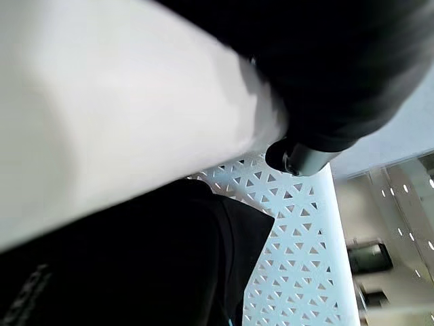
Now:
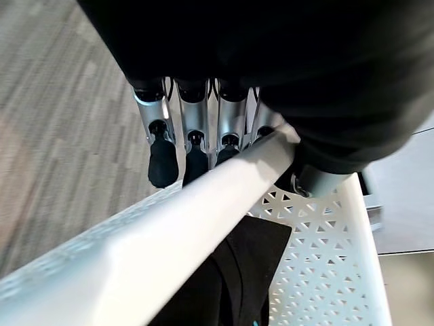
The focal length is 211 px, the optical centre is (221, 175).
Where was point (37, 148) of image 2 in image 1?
out of view
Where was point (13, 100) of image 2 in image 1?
out of view
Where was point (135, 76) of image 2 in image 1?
moved
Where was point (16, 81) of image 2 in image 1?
out of view
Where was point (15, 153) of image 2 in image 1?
out of view
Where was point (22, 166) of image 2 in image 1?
out of view
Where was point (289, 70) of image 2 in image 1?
on the gripper
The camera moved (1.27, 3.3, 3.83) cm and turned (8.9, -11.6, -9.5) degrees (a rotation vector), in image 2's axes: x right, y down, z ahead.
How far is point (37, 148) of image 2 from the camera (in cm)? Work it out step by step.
In image 1: out of view, so can't triangulate
Depth by eye ≈ 60.3 cm
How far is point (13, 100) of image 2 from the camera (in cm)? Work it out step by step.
In image 1: out of view, so can't triangulate
Depth by eye ≈ 58.3 cm
